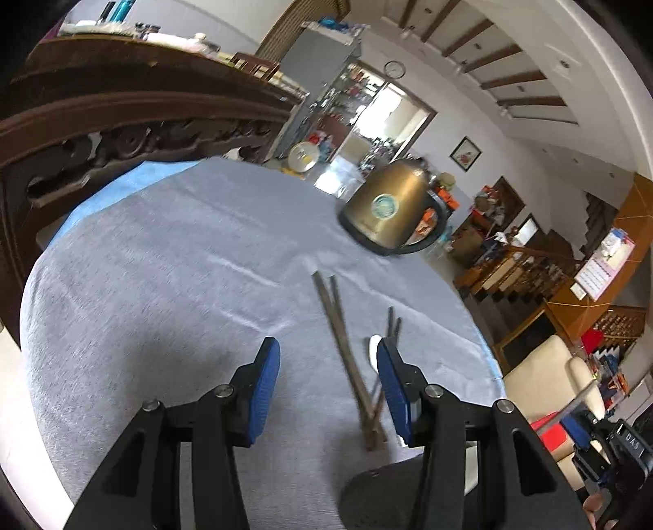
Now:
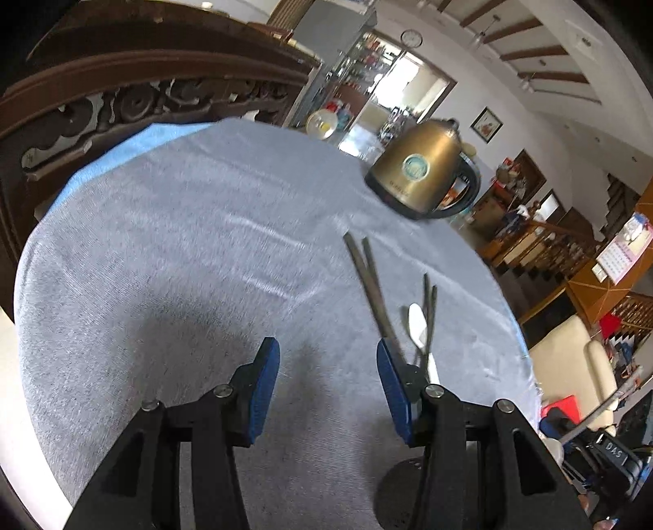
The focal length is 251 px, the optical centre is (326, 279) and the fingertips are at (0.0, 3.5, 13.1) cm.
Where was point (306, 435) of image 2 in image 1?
[273, 446]
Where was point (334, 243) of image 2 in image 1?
[303, 281]
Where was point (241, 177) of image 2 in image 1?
[223, 219]
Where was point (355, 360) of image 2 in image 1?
[319, 384]
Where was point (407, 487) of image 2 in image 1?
[369, 494]
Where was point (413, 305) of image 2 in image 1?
[375, 336]
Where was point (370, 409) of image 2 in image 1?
[333, 425]
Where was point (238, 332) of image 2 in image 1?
[218, 359]
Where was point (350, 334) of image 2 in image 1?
[314, 362]
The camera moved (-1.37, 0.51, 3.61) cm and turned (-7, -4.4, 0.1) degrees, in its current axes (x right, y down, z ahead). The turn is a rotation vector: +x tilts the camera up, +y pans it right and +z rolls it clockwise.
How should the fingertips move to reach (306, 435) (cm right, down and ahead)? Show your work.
Same point in image 1: (273, 446)
Lens distortion: too large to triangulate
Depth by eye ≈ 14.4 cm
Right of the camera ≈ -1.3 cm
Down from the camera ≈ 10.4 cm
From the fingertips = (right, down, depth) - fingertips = (-1.3, 10.4, 14.4) - (0.0, 3.5, 13.1) = (-1.3, 6.9, 1.3) cm
Between the fingers? no
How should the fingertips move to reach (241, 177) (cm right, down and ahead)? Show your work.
Same point in image 1: (223, 219)
Lens distortion: too large to triangulate
Depth by eye ≈ 28.9 cm
Right of the camera ≈ -10.8 cm
Down from the camera ≈ -13.0 cm
From the fingertips = (right, down, depth) - fingertips = (-10.8, -13.0, 28.9) - (0.0, 3.5, 13.1) = (-10.8, -16.5, 15.8) cm
Between the fingers? no
